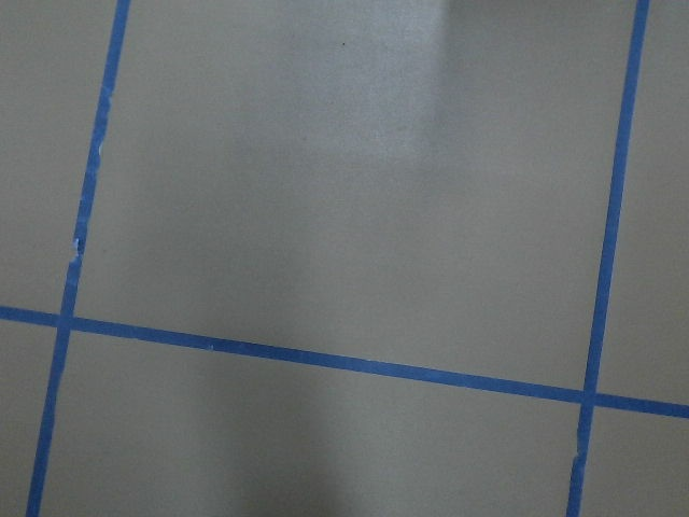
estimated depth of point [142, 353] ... 0.376 m
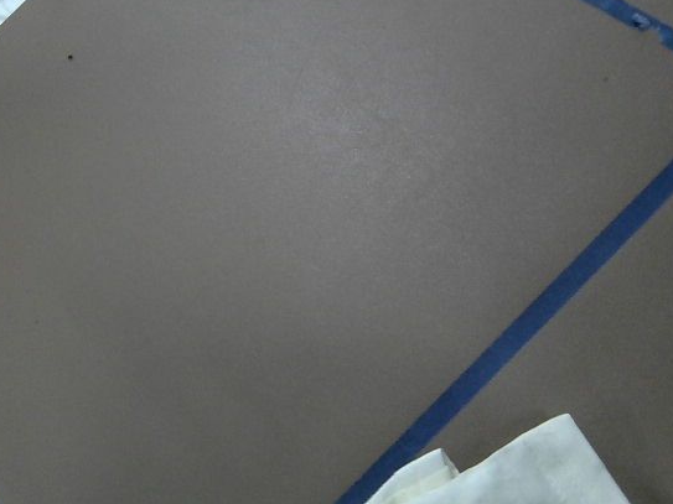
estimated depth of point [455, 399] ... 0.243 m
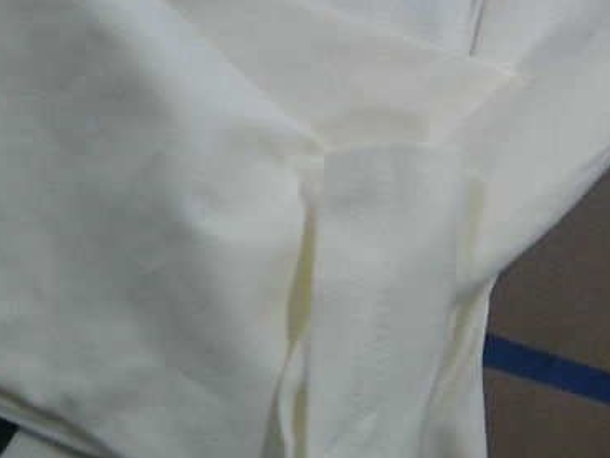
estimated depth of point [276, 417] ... 0.212 m
